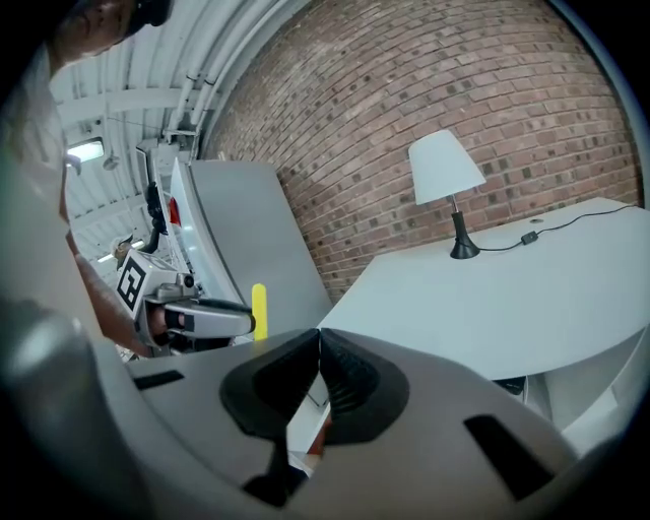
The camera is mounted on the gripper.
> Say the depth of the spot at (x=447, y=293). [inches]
Its depth is about 11.7 inches.
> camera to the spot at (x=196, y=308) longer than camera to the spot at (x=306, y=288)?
no
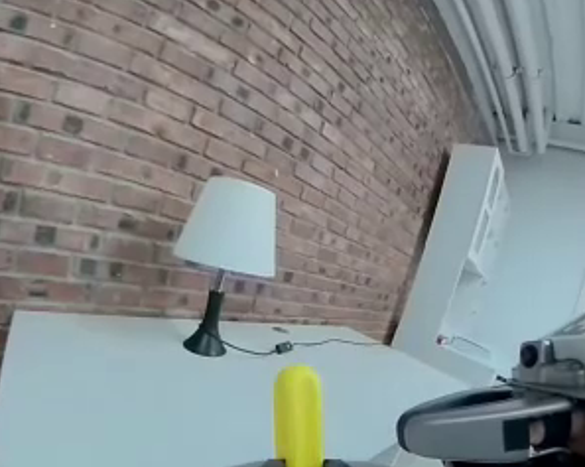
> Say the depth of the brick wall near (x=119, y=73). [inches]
Its depth is about 23.8 inches.
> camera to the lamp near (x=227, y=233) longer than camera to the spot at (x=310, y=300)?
no
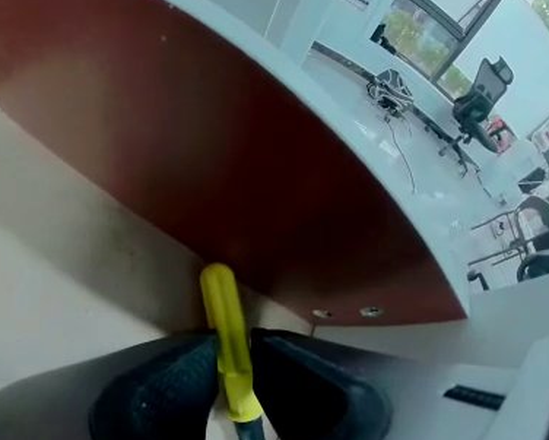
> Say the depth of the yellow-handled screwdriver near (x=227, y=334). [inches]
Its depth is about 4.2 inches.
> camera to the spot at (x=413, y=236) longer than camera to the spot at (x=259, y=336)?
no
